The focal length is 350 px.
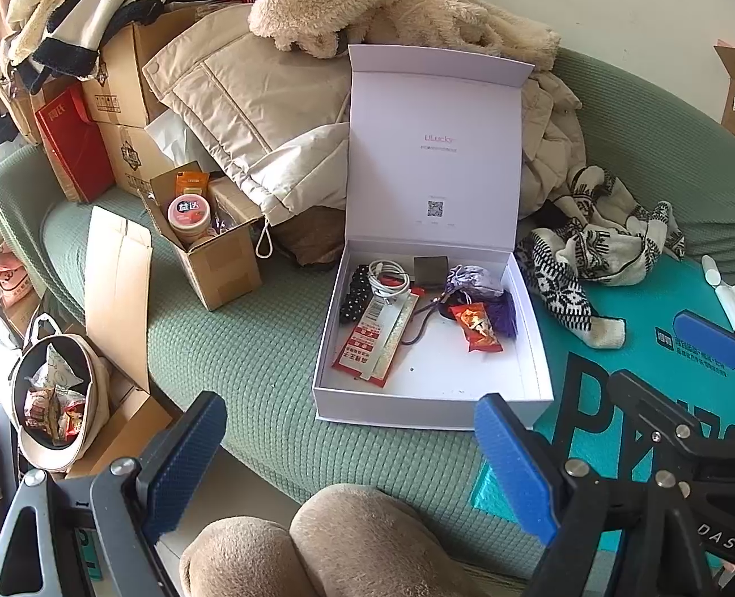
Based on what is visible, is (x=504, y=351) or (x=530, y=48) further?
(x=530, y=48)

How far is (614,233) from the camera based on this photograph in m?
0.455

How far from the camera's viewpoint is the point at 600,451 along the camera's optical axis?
29.8 cm

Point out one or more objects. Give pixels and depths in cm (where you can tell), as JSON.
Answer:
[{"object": "snack bag", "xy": [51, 400]}, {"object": "red-and-white sachet strip", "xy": [377, 337], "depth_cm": 39.3}, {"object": "patterned knit", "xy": [583, 252], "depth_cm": 45.4}, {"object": "purple pouch", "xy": [476, 284], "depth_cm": 41.6}, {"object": "open white gift box", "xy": [430, 408], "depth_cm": 30.1}, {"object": "red snack packet", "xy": [477, 329], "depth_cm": 37.8}]

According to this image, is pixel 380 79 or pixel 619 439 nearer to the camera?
pixel 619 439

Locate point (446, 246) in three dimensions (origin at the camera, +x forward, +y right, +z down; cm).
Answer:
(44.6, 10.3, -6.8)

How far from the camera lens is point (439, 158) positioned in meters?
0.413

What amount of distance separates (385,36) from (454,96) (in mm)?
163

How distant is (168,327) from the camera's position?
41.7 centimetres

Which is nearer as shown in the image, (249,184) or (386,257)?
(249,184)

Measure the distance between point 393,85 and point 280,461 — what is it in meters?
0.487

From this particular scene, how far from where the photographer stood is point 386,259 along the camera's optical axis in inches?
18.43

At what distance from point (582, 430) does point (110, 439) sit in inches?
25.25

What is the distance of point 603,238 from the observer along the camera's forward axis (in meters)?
0.453

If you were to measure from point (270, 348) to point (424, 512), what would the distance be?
253 mm

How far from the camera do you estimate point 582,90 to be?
540 millimetres

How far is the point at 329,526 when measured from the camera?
0.859 ft

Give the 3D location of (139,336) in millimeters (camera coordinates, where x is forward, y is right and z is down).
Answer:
(432, -334, 57)
